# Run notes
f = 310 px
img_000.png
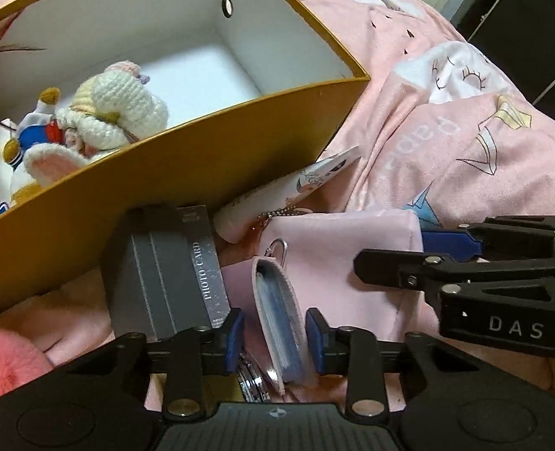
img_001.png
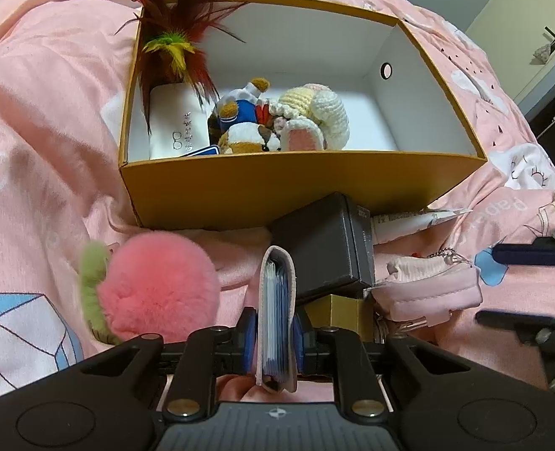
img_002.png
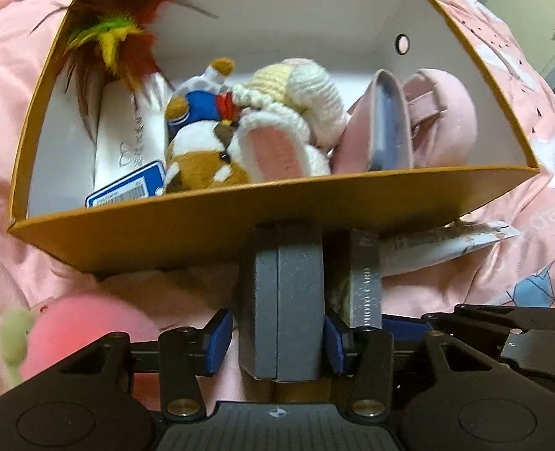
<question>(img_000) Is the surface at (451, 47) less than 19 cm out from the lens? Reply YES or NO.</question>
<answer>NO</answer>
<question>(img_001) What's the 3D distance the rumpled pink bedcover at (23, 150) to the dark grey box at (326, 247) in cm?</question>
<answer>21.9 cm</answer>
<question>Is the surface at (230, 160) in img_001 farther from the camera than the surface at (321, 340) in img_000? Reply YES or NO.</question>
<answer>YES</answer>
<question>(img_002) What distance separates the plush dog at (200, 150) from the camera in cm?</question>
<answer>17.2 cm</answer>
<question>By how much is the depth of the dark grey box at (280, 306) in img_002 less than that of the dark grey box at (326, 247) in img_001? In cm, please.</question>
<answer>9.9 cm</answer>
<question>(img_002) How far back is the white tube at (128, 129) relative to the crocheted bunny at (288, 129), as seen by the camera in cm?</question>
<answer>7.3 cm</answer>
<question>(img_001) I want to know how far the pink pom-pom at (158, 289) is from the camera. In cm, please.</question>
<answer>17.1 cm</answer>
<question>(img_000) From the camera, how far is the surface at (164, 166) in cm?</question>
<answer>14.1 cm</answer>
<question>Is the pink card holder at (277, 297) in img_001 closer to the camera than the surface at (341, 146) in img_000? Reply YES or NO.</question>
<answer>YES</answer>
